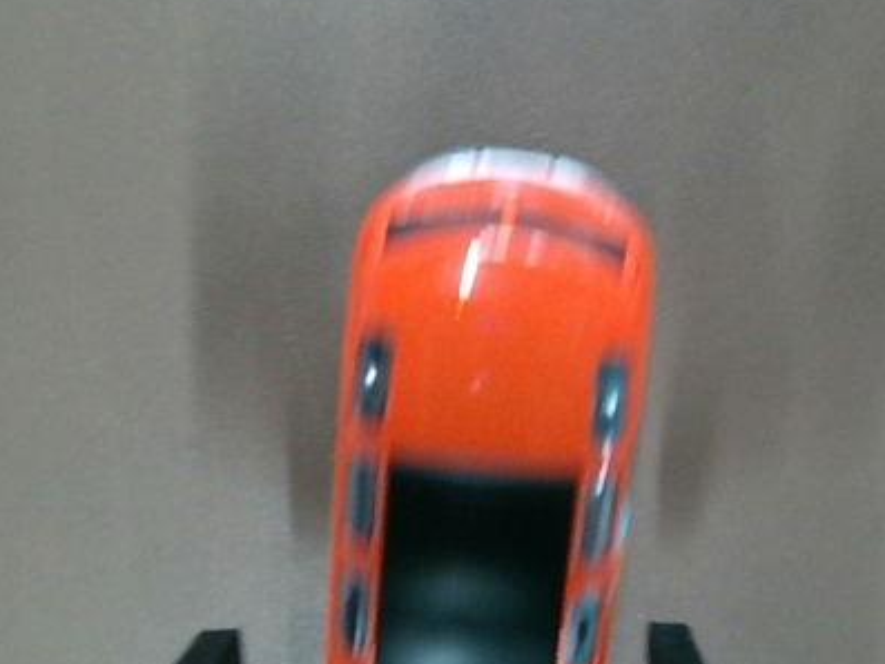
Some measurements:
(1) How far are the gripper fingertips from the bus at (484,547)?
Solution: About 0.038 m.
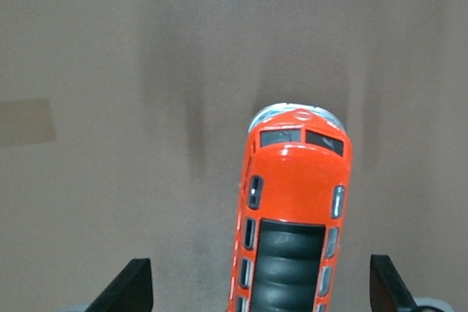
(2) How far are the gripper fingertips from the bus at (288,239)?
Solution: About 0.023 m.
